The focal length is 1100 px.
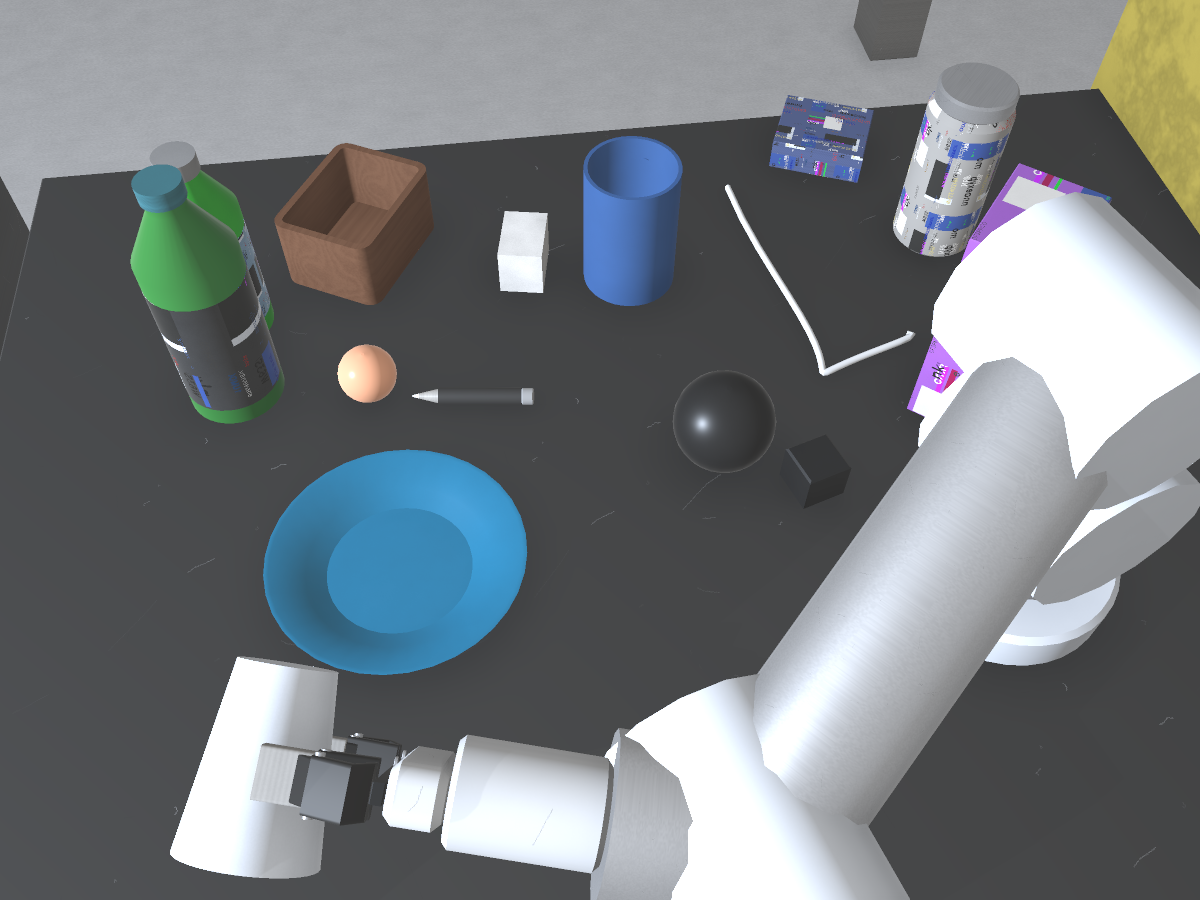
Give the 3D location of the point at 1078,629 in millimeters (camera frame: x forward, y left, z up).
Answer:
(679, -295, -111)

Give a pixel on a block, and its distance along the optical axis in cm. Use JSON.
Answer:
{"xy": [523, 252], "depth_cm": 86.7}

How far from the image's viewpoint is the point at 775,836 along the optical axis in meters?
0.484

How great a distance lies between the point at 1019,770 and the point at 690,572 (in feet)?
0.768

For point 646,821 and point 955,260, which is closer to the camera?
point 646,821

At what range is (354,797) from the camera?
1.530ft

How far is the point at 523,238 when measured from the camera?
0.877 metres

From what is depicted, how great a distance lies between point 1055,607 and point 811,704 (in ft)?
0.861

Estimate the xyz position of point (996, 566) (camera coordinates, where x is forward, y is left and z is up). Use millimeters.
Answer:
(505, -182, -53)

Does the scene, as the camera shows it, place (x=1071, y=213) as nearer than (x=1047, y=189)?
Yes

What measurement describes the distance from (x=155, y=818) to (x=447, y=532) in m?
0.248

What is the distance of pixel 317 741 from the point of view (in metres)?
0.517

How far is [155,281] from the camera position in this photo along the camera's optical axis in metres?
0.702

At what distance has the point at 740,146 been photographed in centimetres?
101.1

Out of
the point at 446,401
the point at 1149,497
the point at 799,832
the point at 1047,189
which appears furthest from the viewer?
the point at 446,401

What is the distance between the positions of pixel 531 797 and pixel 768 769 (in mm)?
109

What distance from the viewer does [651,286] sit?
877 millimetres

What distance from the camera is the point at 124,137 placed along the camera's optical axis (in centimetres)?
212.6
